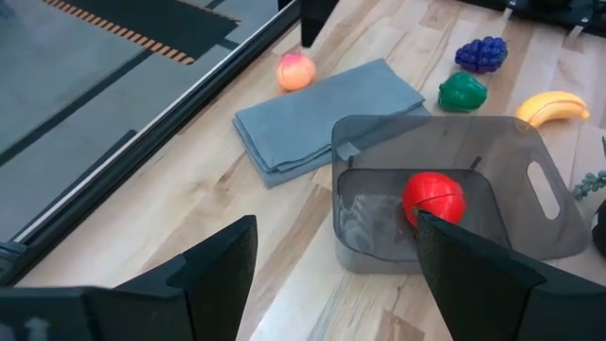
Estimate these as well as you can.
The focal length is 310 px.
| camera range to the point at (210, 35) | 200.6 cm |
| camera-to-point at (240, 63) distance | 45.4 cm |
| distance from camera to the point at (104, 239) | 32.2 cm |
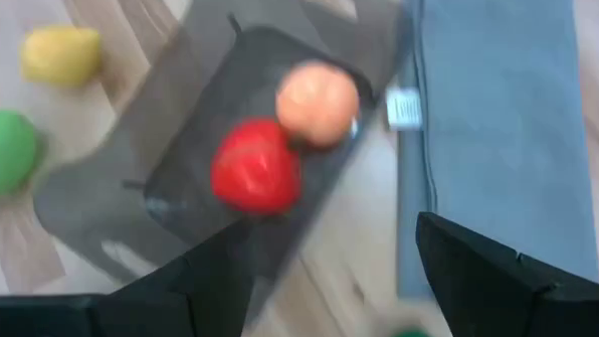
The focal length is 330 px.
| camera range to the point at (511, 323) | 6.3 cm |
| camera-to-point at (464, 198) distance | 21.7 cm |
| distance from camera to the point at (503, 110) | 22.1 cm |
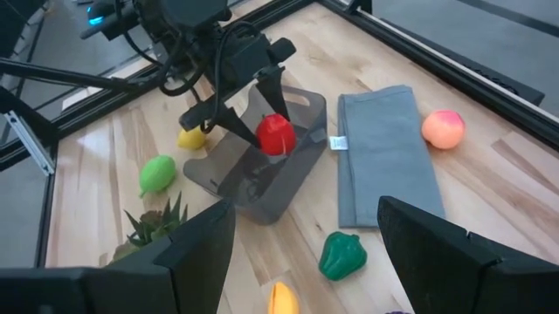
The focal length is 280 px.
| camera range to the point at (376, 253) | 33.7 cm |
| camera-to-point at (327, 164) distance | 42.8 cm |
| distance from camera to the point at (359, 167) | 39.8 cm |
